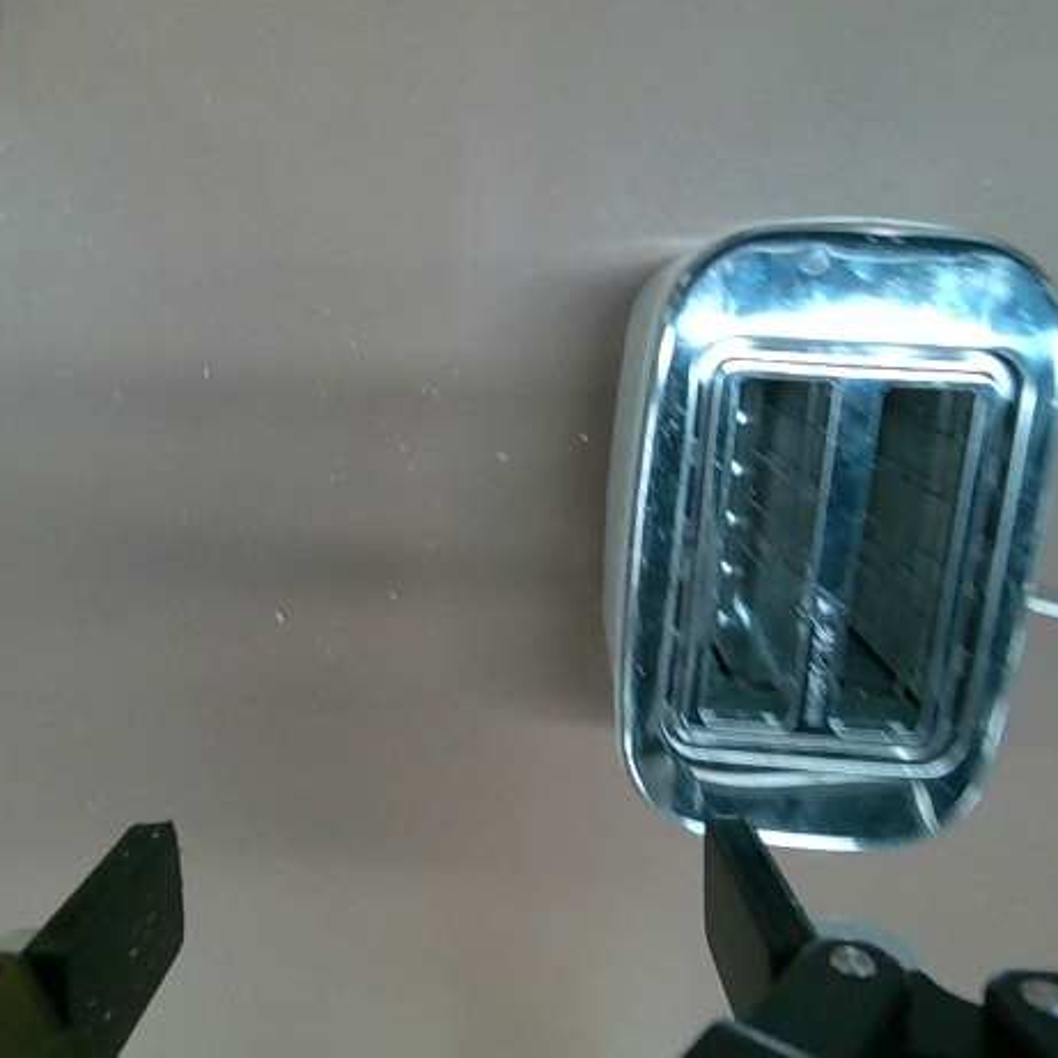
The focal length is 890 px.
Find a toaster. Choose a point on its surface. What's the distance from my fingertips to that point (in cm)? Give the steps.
Where the fingertips would meet: pixel (442, 834), depth ≈ 16.4 cm
Toaster: pixel (841, 577), depth ≈ 34.2 cm
Ahead = object depth - fingertip depth = 34.2 - 16.4 = 17.8 cm
Right of the fingertips ≈ 14.2 cm
Down from the fingertips ≈ -3.4 cm
Straight-line distance = √(ahead² + right² + down²) = √(17.8² + 14.2² + (-3.4)²) = 23.0 cm
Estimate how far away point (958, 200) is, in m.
0.472
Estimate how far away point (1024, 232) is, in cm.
47.3
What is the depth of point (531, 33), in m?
0.470
